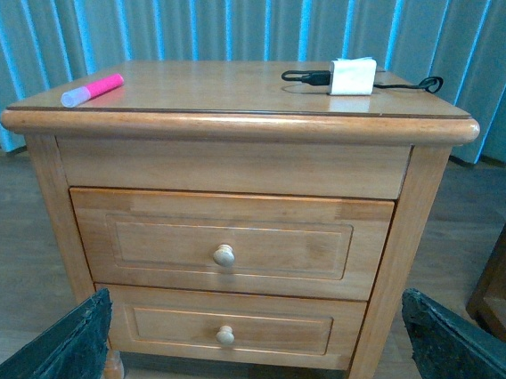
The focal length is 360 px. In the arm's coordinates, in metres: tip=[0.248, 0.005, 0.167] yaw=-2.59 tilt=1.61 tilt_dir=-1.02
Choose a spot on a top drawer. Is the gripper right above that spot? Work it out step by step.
Top drawer: at (230, 243)
Where the gripper would land: below the picture
Offset right in the picture ≈ -0.003 m
Offset up in the picture ≈ 0.285 m
Picture right, in the arm's axes = (cos(yaw), sin(yaw)) = (cos(-2.59), sin(-2.59)) = (-0.852, -0.524)
Picture up, in the arm's axes = (-sin(yaw), cos(yaw)) = (0.524, -0.852)
Move = offset right × picture right + offset up × picture up = -0.003 × (-0.852, -0.524) + 0.285 × (0.524, -0.852) = (0.152, -0.241) m
Target = tip + move = (0.248, 0.005) + (0.152, -0.241) = (0.400, -0.236) m
Length of the move = √(0.152² + (-0.241)²) = 0.285 m
Lined up (within 0.02 m)? 0.285 ≥ 0.02, so no
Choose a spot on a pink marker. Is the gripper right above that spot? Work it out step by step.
Pink marker: at (93, 89)
Where the gripper would land: below the picture
Offset right in the picture ≈ -0.151 m
Offset up in the picture ≈ 0.338 m
Picture right, in the arm's axes = (cos(yaw), sin(yaw)) = (cos(-2.59), sin(-2.59)) = (-0.852, -0.524)
Picture up, in the arm's axes = (-sin(yaw), cos(yaw)) = (0.524, -0.852)
Move = offset right × picture right + offset up × picture up = -0.151 × (-0.852, -0.524) + 0.338 × (0.524, -0.852) = (0.306, -0.209) m
Target = tip + move = (0.248, 0.005) + (0.306, -0.209) = (0.554, -0.204) m
Length of the move = √(0.306² + (-0.209)²) = 0.371 m
Lined up (within 0.02 m)? 0.371 ≥ 0.02, so no
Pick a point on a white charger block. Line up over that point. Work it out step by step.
White charger block: at (354, 75)
Where the gripper would land: below the picture
Offset right in the picture ≈ 0.138 m
Offset up in the picture ≈ 0.339 m
Picture right, in the arm's axes = (cos(yaw), sin(yaw)) = (cos(-2.59), sin(-2.59)) = (-0.852, -0.524)
Picture up, in the arm's axes = (-sin(yaw), cos(yaw)) = (0.524, -0.852)
Move = offset right × picture right + offset up × picture up = 0.138 × (-0.852, -0.524) + 0.339 × (0.524, -0.852) = (0.060, -0.361) m
Target = tip + move = (0.248, 0.005) + (0.060, -0.361) = (0.308, -0.356) m
Length of the move = √(0.060² + (-0.361)²) = 0.366 m
Already lined up (within 0.02 m)? 0.366 ≥ 0.02, so no
